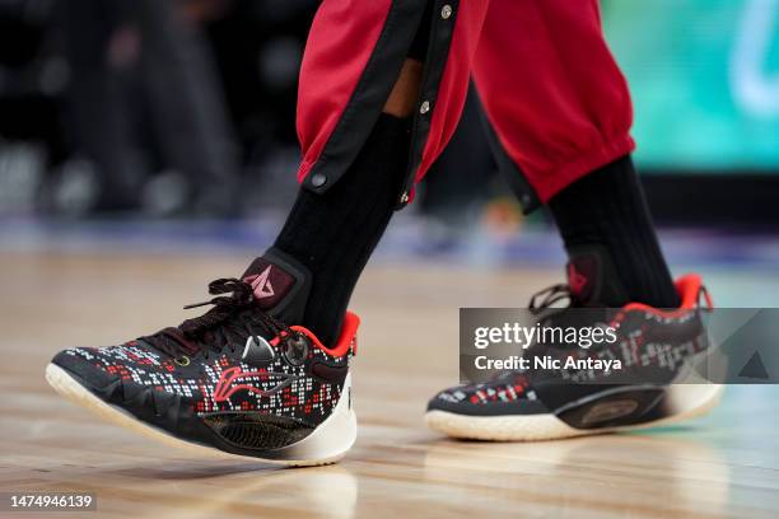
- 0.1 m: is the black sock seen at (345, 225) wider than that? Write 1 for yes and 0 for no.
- 0
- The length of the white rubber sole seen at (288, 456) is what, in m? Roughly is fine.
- I make the white rubber sole seen at (288, 456) about 0.3 m.
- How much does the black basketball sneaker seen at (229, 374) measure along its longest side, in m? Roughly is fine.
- Roughly 0.3 m.
